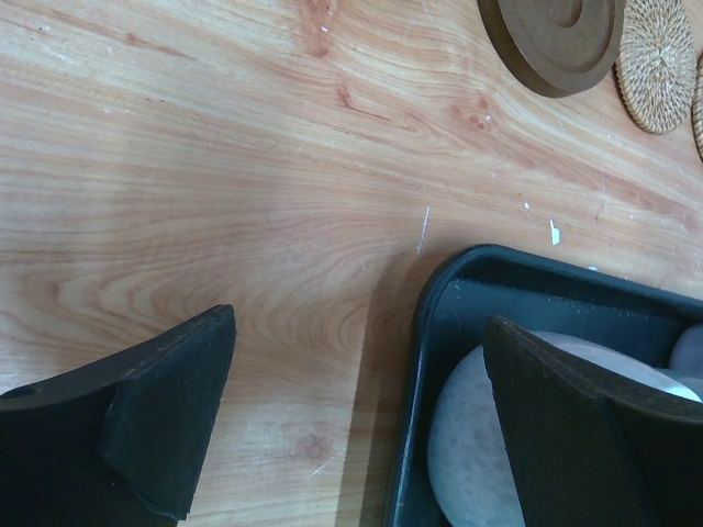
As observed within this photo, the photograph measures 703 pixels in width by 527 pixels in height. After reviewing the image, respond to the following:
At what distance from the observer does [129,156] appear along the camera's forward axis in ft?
0.442

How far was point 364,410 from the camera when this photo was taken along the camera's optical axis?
181 mm

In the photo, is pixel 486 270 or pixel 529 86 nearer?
pixel 486 270

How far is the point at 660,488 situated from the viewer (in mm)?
62

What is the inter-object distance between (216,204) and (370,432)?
0.112 metres

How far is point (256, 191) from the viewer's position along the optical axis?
0.510ft

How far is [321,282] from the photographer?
0.170 metres

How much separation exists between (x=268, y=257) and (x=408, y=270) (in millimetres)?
64

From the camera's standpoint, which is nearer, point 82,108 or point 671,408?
point 671,408

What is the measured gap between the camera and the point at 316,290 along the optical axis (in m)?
0.169

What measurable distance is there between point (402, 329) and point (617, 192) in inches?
7.19

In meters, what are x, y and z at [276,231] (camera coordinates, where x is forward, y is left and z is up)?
(0.160, 0.030, 0.013)

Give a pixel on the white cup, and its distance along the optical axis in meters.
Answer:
(472, 439), 0.149 meters

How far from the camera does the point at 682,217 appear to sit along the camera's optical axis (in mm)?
314

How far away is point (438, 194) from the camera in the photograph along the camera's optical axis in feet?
0.650

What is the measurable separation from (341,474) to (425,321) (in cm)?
7.5

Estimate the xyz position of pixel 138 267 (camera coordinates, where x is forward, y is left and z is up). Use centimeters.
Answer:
(13.7, 7.0, 0.0)

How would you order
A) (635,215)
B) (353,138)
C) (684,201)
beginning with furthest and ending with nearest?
(684,201), (635,215), (353,138)
